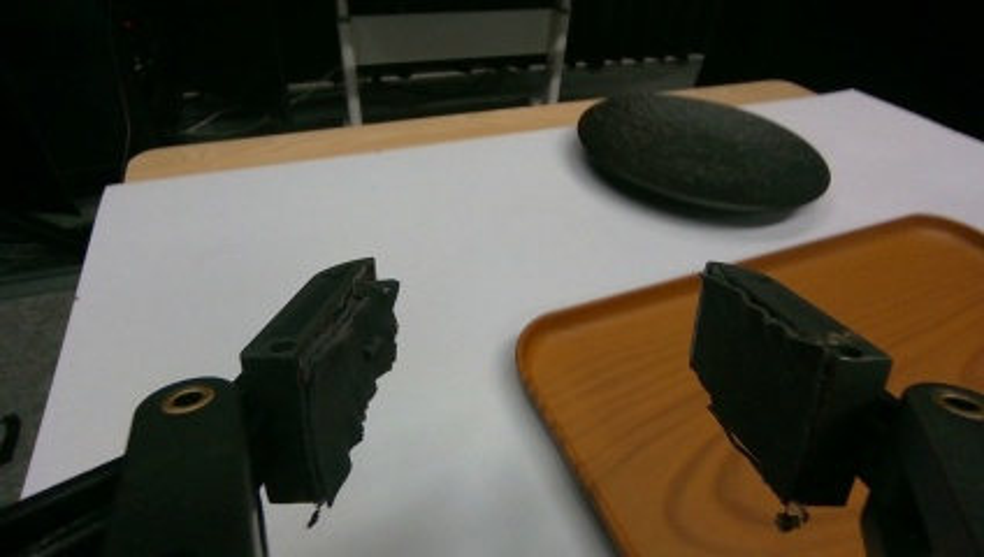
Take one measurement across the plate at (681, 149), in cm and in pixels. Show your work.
Real size ≈ 20.4 cm
Opposite edges: (579, 133), (828, 175)
Size in pixels = √((828 − 579)² + (175 − 133)²) = 253 px
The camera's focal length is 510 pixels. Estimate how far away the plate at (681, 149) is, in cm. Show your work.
Distance from the camera = focal length × real size ÷ size in pixels = 510 × 20.4 ÷ 253 = 41.1 cm
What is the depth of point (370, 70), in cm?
206.4
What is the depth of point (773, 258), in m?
0.33
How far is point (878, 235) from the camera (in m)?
0.37
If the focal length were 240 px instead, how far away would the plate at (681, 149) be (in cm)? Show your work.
Distance from the camera = focal length × real size ÷ size in pixels = 240 × 20.4 ÷ 253 = 19.4 cm
